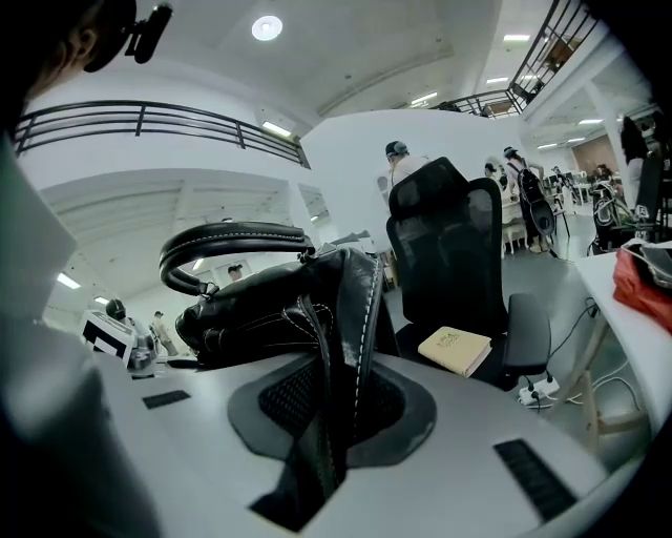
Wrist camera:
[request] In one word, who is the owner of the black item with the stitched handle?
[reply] Unknown
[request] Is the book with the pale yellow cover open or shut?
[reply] It is shut.
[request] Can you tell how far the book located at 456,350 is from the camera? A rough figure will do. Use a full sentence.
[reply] The camera's distance to the book located at 456,350 comes out to 0.4 metres.
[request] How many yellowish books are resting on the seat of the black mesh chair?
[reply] There is one yellowish book on the seat.
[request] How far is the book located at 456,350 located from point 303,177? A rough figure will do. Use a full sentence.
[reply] A straight line from the book located at 456,350 to point 303,177 would be 3.3 metres long.
